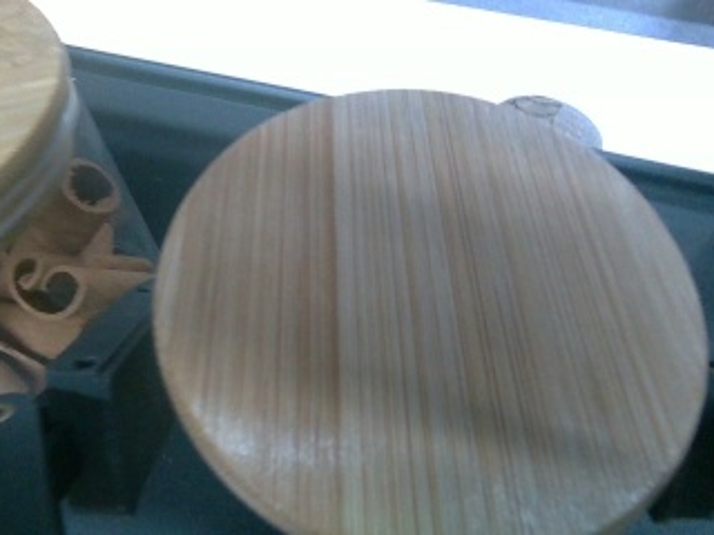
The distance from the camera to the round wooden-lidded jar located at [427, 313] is 2.1 in.
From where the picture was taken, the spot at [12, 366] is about 4.0 in away.
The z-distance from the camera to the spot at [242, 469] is 1.8 in.
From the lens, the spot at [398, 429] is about 1.9 in away.
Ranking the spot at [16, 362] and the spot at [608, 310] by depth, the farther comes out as the spot at [16, 362].
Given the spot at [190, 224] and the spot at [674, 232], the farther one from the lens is the spot at [674, 232].
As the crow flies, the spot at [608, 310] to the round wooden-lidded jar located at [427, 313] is 0.8 in.
